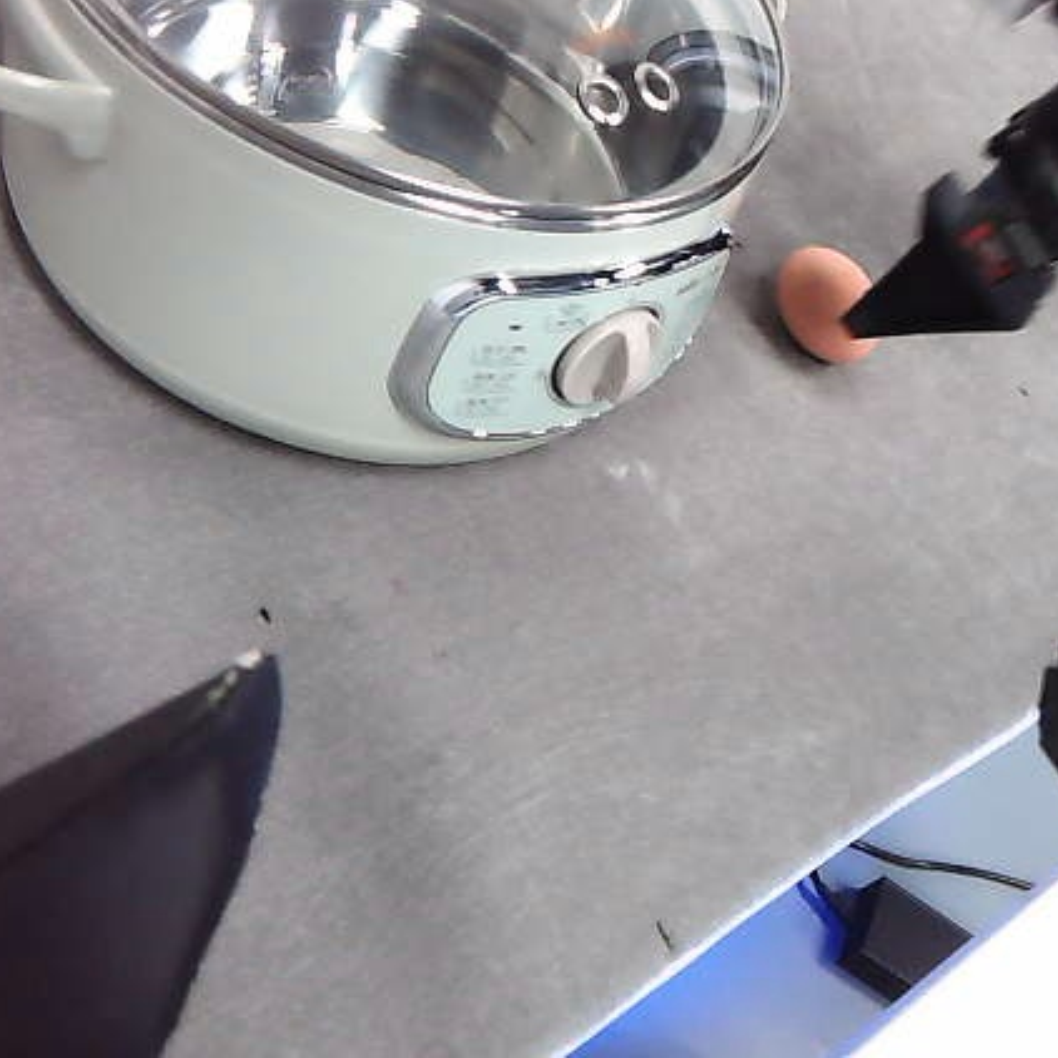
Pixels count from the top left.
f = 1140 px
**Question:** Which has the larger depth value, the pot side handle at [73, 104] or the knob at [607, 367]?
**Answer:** The knob

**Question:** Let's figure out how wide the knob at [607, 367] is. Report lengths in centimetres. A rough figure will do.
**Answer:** 4 centimeters

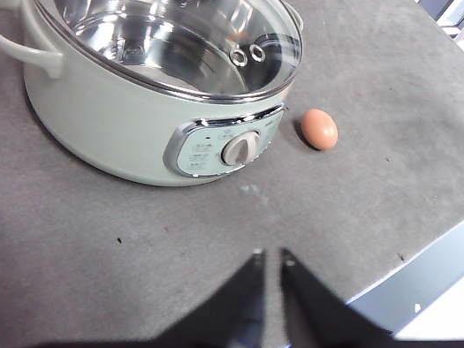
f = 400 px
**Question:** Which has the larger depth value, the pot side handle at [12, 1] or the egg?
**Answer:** The egg

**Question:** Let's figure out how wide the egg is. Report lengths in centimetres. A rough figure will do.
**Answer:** 6 centimeters

